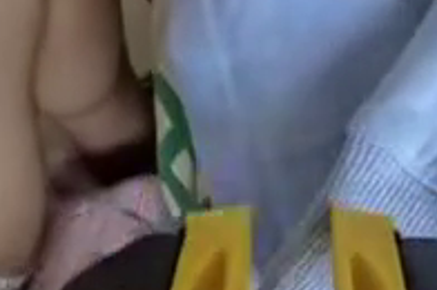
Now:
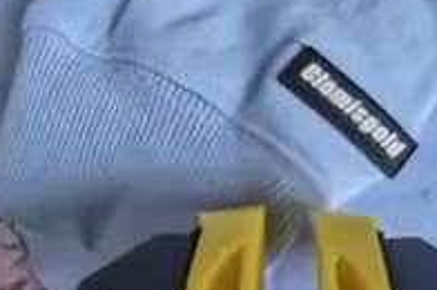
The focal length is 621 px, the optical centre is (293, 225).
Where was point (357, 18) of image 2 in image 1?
out of view
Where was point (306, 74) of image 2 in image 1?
out of view
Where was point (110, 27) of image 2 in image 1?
out of view
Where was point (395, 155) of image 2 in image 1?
out of view
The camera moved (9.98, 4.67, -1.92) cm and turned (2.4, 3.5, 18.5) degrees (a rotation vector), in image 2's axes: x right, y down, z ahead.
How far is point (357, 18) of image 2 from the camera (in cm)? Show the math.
In image 1: out of view, so can't triangulate
Estimated depth ≈ 21.5 cm
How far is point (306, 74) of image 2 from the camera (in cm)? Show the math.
In image 1: out of view, so can't triangulate
Estimated depth ≈ 20.1 cm
